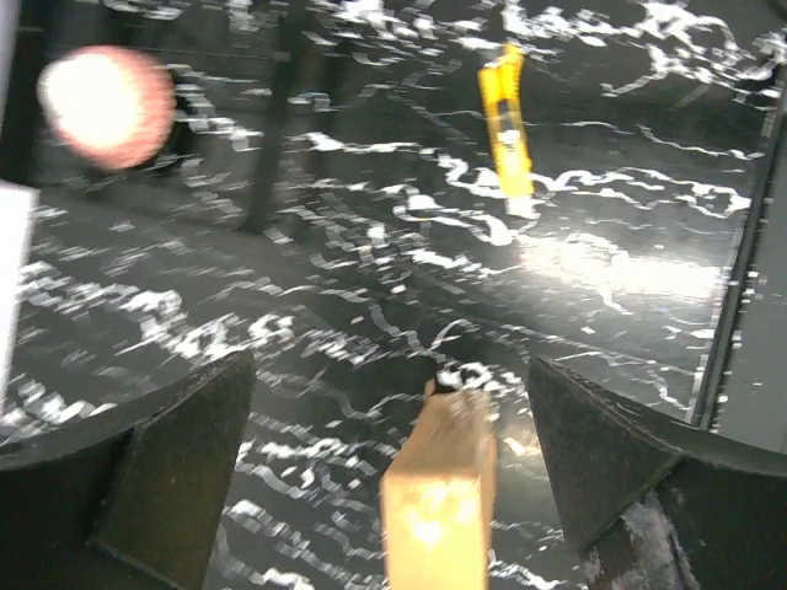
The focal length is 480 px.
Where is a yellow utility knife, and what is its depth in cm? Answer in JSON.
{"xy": [498, 76], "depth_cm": 41.2}
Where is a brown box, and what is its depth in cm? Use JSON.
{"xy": [438, 482], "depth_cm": 24.5}
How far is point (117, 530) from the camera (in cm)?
7.6
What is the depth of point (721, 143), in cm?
37.2
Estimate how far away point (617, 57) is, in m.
0.388
